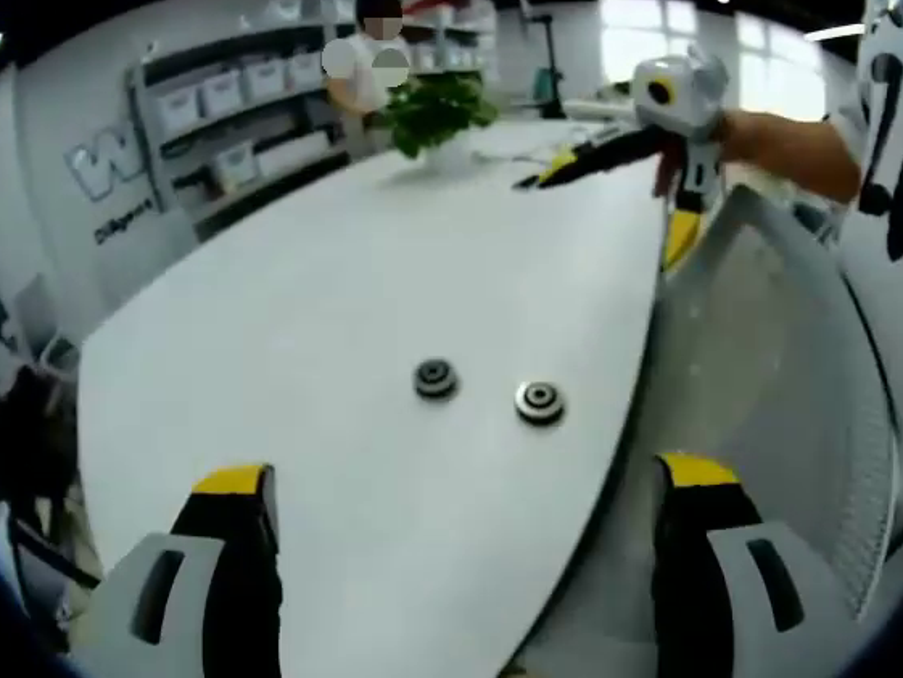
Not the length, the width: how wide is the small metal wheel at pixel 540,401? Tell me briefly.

I'd estimate 42 mm.

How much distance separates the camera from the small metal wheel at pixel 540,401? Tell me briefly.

I'd say 276 mm.

